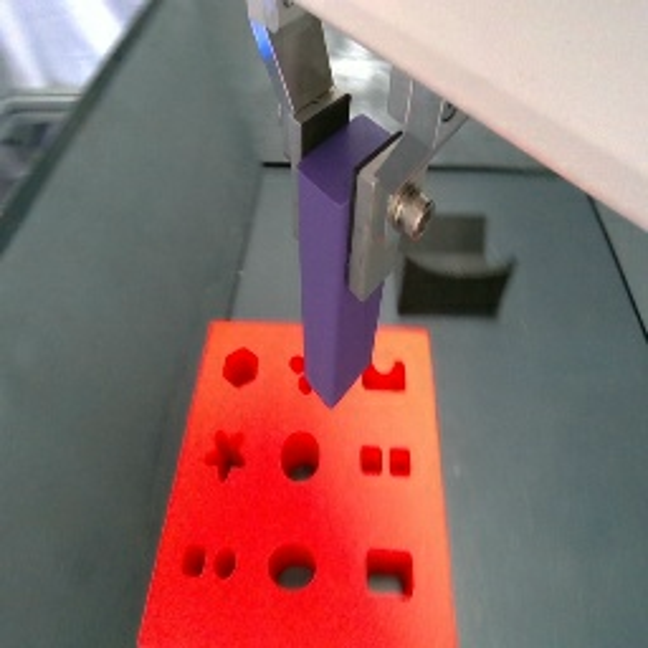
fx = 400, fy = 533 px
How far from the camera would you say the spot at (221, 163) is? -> About 22.0 inches from the camera.
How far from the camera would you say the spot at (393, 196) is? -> About 4.4 inches from the camera.
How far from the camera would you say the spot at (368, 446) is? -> About 13.9 inches from the camera.
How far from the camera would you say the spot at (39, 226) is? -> About 13.7 inches from the camera.
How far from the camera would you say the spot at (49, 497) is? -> About 11.6 inches from the camera.
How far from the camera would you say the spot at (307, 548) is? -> About 12.4 inches from the camera.
